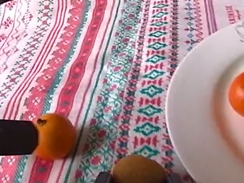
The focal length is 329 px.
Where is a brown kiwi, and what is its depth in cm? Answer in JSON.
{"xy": [140, 180], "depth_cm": 13.7}
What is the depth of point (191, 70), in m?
0.24
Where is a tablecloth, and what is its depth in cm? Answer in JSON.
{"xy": [98, 54], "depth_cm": 30.0}
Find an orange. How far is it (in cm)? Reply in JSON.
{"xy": [56, 136], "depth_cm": 20.8}
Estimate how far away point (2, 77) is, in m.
0.32
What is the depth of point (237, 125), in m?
0.20
